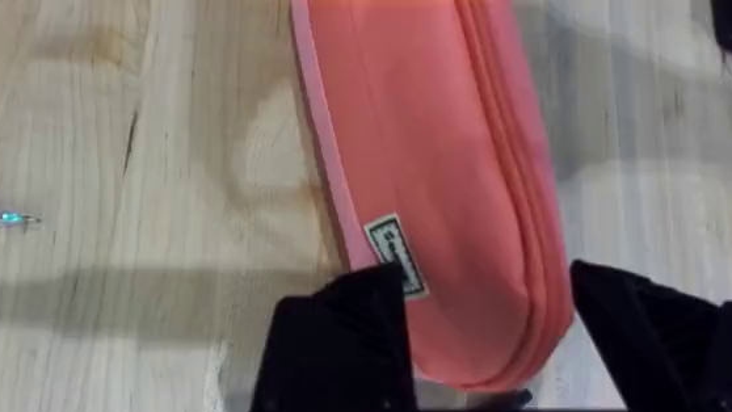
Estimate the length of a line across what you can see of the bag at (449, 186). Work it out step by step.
Actual span ≈ 9.7 cm
Edges: (336, 212), (551, 164)
Span in pixels = sqrt((551 - 336)^2 + (212 - 164)^2) = 220 px
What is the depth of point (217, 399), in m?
0.210
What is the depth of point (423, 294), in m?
0.192
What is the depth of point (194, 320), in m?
0.213
